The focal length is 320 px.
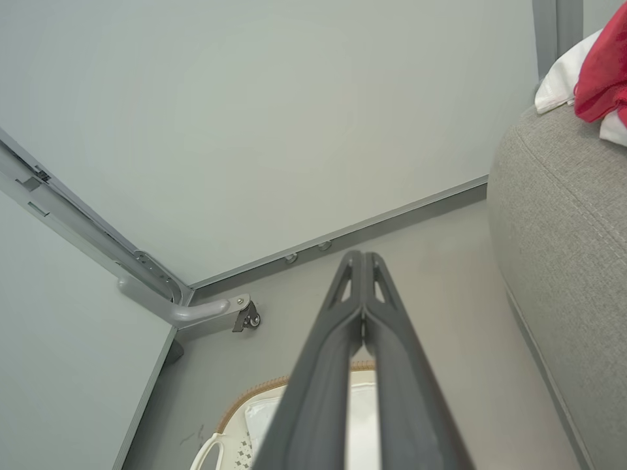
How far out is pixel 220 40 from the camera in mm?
536

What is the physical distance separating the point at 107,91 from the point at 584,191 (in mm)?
724

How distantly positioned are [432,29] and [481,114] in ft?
0.59

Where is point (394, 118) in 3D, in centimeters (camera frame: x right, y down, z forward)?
(15.5, -22.2, 59.3)

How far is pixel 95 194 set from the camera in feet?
2.46

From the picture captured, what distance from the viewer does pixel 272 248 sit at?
2.719 ft

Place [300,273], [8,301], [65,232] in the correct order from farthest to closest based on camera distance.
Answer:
[300,273]
[65,232]
[8,301]

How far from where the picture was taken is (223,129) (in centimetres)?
63.6

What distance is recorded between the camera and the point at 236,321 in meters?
0.77

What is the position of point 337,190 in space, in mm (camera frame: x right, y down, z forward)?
(54, -97, 706)

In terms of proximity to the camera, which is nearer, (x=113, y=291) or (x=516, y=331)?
(x=516, y=331)

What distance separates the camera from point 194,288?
94.8 centimetres

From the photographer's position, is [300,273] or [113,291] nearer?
[113,291]

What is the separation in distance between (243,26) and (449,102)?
37.6cm

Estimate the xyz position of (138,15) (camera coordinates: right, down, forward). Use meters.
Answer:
(-0.275, -0.346, 0.521)

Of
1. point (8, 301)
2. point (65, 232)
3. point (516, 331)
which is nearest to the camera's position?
point (516, 331)

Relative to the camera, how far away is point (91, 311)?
66.9cm

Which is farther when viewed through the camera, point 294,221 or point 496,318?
point 294,221

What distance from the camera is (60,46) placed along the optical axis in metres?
0.55

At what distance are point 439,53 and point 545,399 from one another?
1.832ft

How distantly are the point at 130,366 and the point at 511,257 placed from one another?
740 millimetres

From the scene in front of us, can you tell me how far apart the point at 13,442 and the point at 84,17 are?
65.9 centimetres

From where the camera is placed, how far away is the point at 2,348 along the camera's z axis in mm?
528
